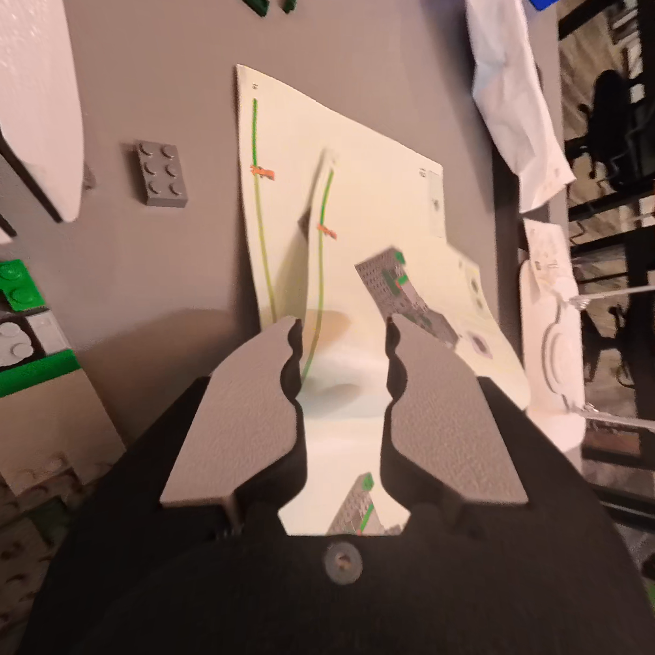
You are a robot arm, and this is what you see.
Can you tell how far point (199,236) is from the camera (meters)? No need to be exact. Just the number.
0.16
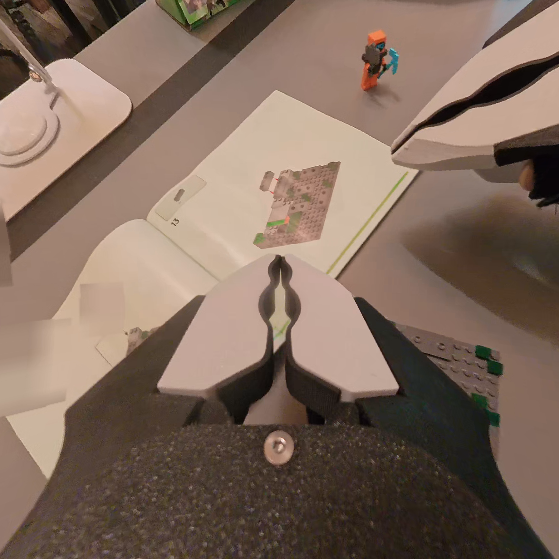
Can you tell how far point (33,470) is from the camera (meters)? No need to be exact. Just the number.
0.19
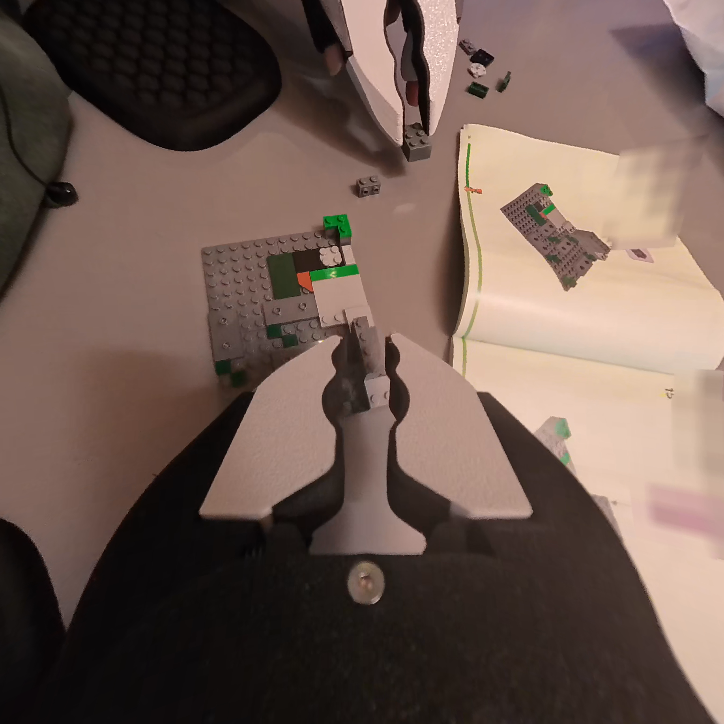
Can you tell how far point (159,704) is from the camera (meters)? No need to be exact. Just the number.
0.04
